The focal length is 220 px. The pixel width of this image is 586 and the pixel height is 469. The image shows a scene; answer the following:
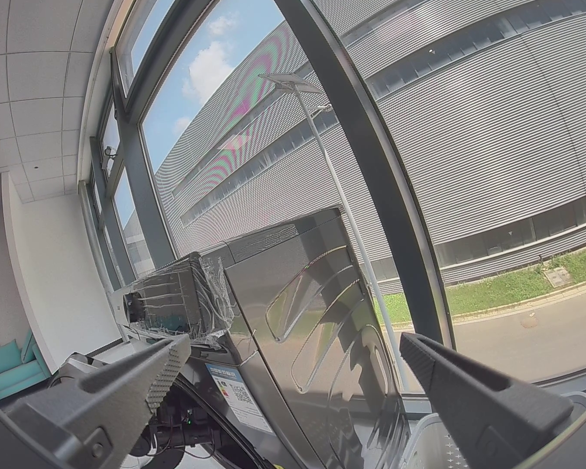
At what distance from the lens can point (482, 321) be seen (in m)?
0.498

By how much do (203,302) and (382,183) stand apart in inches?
15.97

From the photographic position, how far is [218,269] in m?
0.224

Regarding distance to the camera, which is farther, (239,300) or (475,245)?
(475,245)

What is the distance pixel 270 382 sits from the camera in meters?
0.236

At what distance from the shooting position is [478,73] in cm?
36.0

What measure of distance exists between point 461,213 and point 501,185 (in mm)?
120

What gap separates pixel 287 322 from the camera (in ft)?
0.910

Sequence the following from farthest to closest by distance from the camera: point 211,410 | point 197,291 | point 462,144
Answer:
point 462,144 > point 211,410 > point 197,291

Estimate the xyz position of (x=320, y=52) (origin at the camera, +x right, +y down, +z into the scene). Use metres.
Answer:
(0.065, -0.441, 0.446)

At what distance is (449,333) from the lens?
53.1cm

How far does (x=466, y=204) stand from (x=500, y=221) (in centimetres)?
9.8

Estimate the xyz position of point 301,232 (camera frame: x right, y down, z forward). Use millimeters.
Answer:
(13, -3, 341)

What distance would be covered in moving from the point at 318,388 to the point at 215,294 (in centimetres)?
22.2

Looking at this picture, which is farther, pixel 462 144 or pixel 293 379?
pixel 462 144

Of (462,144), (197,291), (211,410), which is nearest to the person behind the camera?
(197,291)

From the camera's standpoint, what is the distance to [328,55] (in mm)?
440

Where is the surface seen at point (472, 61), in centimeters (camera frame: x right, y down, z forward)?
(43.2, -41.0, 35.5)

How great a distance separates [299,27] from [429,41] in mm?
335

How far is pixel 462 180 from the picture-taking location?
455 millimetres

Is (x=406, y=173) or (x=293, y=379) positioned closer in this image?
(x=293, y=379)

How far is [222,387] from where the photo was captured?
238mm

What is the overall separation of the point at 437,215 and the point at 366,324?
0.322 m
